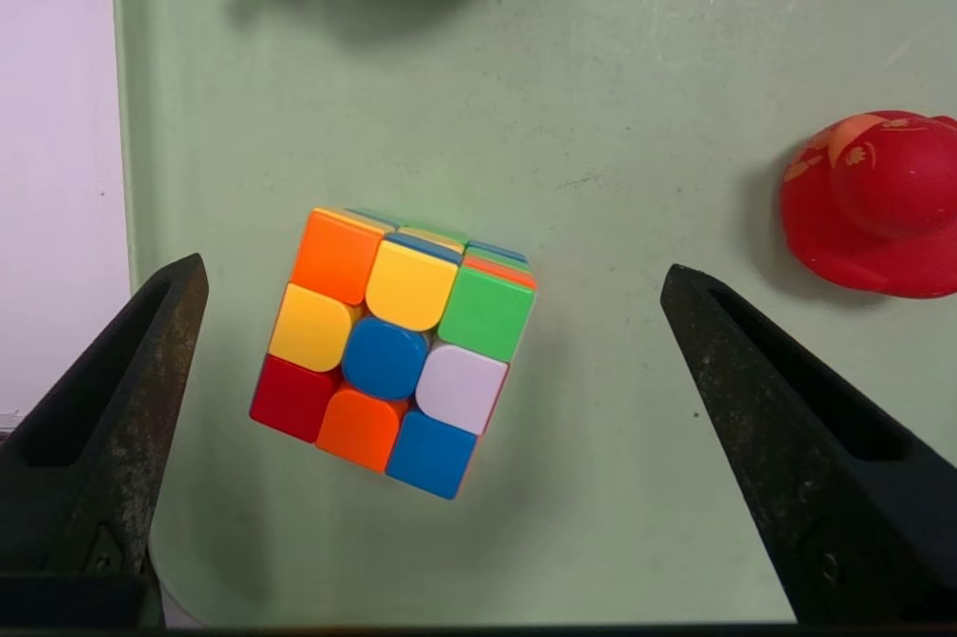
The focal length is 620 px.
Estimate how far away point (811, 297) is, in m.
0.174
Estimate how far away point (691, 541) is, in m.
0.192
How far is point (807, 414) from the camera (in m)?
0.083
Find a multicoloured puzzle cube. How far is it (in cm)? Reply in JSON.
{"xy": [390, 351], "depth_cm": 14.5}
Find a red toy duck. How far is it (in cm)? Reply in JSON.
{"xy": [891, 202], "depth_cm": 13.2}
